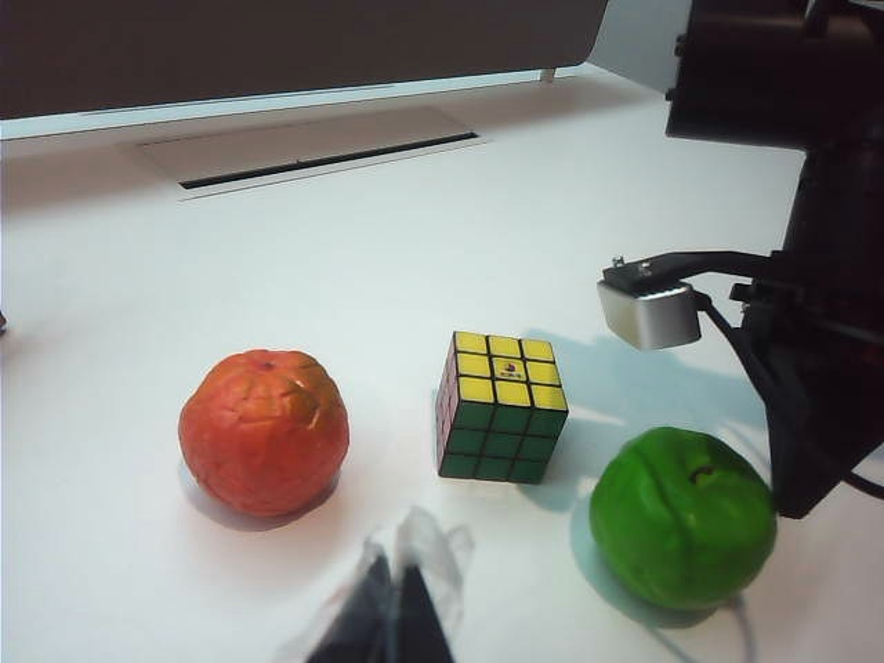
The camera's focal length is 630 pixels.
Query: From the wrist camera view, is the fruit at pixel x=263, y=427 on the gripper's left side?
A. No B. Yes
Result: B.
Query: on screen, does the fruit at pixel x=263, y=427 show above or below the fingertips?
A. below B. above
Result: B.
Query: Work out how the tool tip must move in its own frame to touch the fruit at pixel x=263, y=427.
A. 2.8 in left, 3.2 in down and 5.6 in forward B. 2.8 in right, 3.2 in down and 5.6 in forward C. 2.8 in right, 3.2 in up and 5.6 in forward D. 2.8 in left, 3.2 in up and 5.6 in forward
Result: A.
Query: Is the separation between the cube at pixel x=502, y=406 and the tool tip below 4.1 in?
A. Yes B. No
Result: B.
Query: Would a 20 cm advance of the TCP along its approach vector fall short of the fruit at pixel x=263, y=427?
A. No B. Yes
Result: A.
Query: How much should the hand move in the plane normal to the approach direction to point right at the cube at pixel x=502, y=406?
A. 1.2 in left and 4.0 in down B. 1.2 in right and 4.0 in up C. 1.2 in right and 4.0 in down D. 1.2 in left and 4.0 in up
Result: C.
